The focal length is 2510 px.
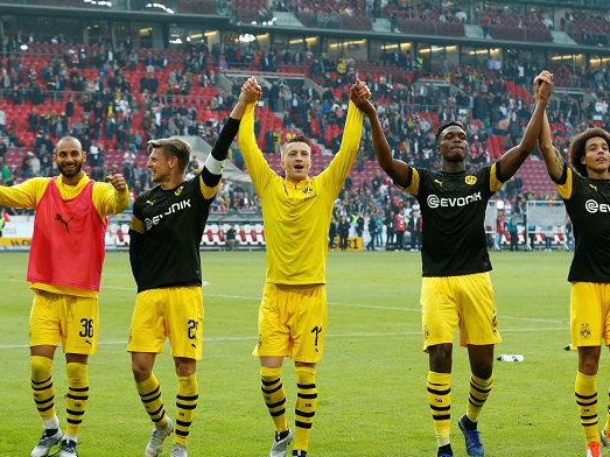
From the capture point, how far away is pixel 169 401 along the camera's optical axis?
24.8m

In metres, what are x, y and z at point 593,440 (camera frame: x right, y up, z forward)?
(2.20, -1.62, 19.16)

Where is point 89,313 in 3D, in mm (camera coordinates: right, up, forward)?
(-1692, -663, 19719)

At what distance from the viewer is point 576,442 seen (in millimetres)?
20819

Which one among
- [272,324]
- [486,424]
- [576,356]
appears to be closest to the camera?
[272,324]

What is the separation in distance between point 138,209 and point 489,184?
2780 mm

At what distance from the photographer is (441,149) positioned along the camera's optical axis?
1985 cm

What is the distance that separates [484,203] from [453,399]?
580 cm

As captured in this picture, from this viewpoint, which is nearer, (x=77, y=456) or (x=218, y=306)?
(x=77, y=456)

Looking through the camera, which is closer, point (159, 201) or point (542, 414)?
point (159, 201)

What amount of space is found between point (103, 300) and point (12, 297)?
1.99 meters

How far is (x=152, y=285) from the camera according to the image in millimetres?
19362

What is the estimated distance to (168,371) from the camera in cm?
2971

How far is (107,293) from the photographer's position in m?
54.7

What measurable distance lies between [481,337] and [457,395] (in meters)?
6.54

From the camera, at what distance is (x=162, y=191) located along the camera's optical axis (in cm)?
1989

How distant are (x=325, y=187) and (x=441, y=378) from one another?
180 cm

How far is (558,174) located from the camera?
763 inches

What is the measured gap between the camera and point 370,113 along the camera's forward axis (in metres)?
19.2

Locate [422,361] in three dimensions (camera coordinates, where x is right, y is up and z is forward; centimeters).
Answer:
(151, -171, 3206)

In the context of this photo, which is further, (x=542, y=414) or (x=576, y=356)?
(x=576, y=356)

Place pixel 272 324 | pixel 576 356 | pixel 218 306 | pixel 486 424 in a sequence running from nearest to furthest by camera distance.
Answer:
pixel 272 324
pixel 486 424
pixel 576 356
pixel 218 306

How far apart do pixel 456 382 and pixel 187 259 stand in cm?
903
